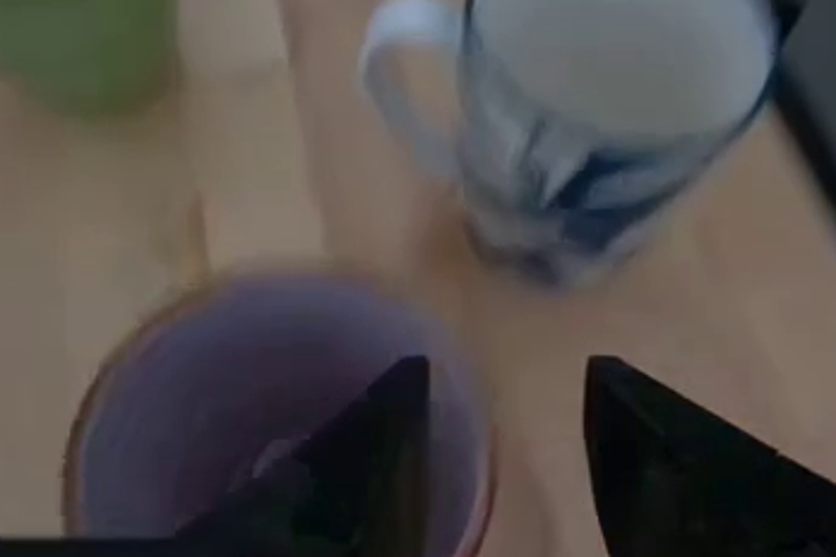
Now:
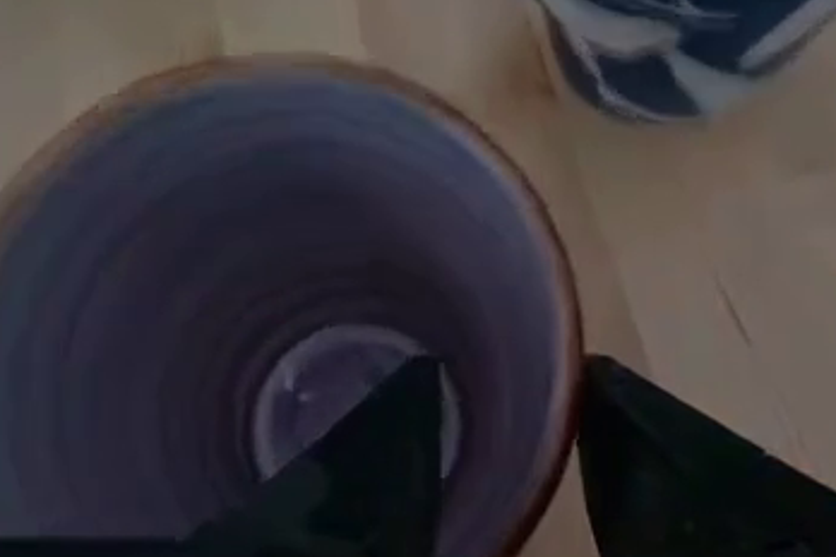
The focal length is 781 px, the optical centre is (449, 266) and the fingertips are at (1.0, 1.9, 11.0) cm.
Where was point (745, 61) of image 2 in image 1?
[600, 258]
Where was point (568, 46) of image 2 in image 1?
[479, 237]
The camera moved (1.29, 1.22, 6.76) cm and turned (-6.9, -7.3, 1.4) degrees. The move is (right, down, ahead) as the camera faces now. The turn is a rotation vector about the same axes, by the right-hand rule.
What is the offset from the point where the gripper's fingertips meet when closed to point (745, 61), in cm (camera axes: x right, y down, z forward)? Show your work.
In image 1: (600, 258)
Lens distortion: small
Corrected for the turn = (600, 258) rotated by (6.9, 7.3, -1.4) degrees = (707, 156)
Parallax in y = 156 − 61 = 95 px
Pixels from centre = 156 − 266 = -110 px
Depth = (focal length × move down − pixels from centre × move ahead) ÷ parallax = (781 × 1.22 − (-110) × 6.76) ÷ 95 = (952.82 − (-743.6)) ÷ 95 = 1696.42 ÷ 95 = 17.9 cm
Right of the camera = (x − centre x) × depth ÷ focal length = (745 − 449) × 17.9 ÷ 781 = 6.8 cm
Down from the camera = (y − centre y) × depth ÷ focal length = (61 − 266) × 17.9 ÷ 781 = -4.7 cm
From the fingertips = (right, down, depth) − fingertips = (6.8, -4.7, 17.9) − (1.0, 1.9, 11.0) = (5.8, -6.6, 6.9) cm
If I closed now, would that point be between the fingertips? no
